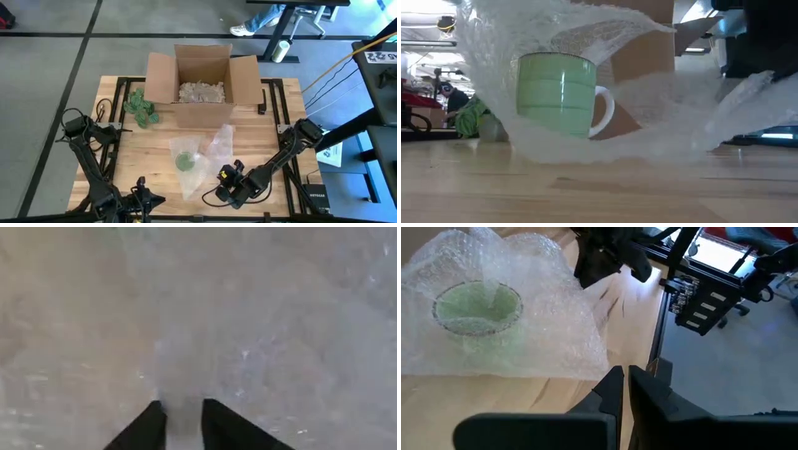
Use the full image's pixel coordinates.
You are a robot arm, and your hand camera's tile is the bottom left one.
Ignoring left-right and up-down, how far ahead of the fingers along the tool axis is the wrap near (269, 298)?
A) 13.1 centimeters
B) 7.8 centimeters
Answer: B
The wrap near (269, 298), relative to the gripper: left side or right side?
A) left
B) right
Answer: B
